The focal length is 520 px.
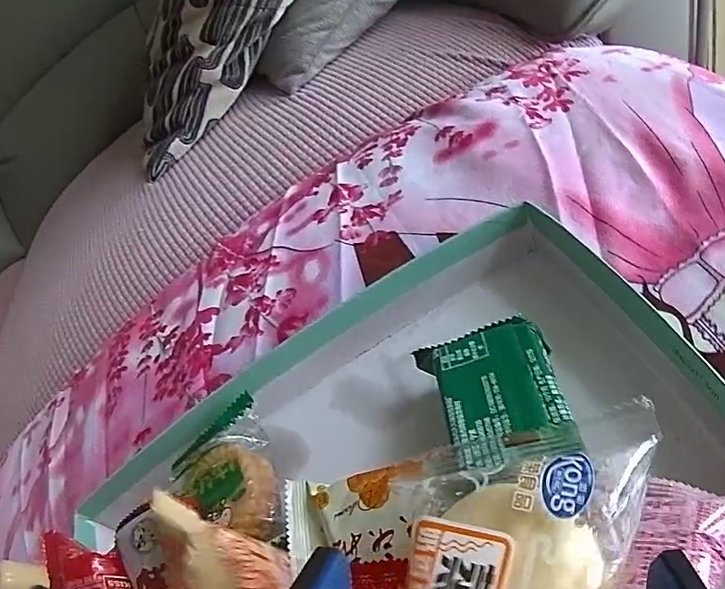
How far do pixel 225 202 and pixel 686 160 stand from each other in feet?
1.132

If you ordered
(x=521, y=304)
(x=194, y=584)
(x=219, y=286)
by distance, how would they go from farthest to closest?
(x=219, y=286)
(x=521, y=304)
(x=194, y=584)

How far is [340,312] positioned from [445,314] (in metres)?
0.050

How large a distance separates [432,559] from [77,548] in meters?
0.185

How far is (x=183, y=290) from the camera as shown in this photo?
38.3 centimetres

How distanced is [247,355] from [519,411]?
17.6cm

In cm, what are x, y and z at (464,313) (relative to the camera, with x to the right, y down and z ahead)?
(4.8, 0.9, 24.3)

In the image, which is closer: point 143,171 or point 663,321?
point 663,321

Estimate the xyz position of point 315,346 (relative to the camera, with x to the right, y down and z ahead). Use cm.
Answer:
(-2.2, 2.4, 24.5)

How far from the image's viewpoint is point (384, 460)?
211 millimetres

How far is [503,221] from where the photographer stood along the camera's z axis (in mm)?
237

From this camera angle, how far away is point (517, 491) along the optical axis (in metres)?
0.115

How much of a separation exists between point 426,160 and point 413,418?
0.629ft

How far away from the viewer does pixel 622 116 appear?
297 millimetres

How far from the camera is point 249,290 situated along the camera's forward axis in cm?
33.3

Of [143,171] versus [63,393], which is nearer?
[63,393]

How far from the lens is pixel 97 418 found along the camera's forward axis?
332mm

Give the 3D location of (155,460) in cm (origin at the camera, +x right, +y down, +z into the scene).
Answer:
(-11.3, 7.9, 24.9)

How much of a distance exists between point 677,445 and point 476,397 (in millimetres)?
77

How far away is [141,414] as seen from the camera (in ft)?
1.016

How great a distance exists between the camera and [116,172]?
614mm

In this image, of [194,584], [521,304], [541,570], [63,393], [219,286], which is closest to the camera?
[541,570]

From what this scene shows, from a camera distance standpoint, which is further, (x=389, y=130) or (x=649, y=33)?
(x=649, y=33)
